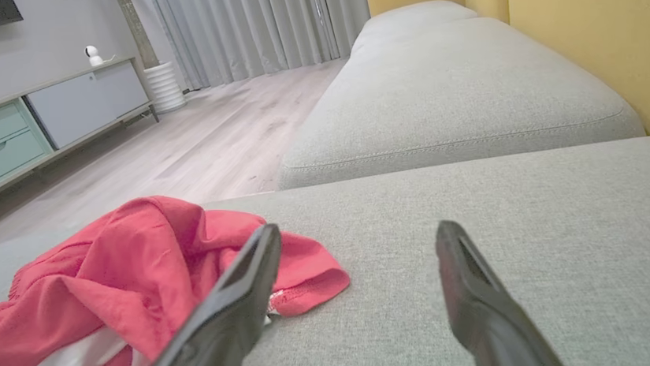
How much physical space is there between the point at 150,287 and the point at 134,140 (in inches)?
107.84

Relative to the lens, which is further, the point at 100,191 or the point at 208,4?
the point at 208,4

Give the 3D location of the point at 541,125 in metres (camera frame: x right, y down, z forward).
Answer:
(0.294, -0.078, 0.510)

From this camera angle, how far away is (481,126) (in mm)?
541

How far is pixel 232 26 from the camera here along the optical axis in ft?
12.14

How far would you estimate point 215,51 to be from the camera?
12.591ft

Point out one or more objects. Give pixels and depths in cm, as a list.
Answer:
- garment [83, 315]: 21.6 cm

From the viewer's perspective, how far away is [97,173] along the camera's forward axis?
222.1 centimetres

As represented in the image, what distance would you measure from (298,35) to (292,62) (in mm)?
245

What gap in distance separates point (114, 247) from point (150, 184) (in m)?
1.67

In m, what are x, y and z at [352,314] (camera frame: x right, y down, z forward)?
(0.017, 0.080, 0.232)

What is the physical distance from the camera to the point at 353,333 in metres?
0.22

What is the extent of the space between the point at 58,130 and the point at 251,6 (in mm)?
2029

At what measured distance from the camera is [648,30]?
1.659ft

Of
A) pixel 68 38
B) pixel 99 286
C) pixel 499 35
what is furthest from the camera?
pixel 68 38

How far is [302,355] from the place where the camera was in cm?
21.6

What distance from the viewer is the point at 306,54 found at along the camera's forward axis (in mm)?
3670

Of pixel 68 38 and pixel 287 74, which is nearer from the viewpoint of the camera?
pixel 68 38
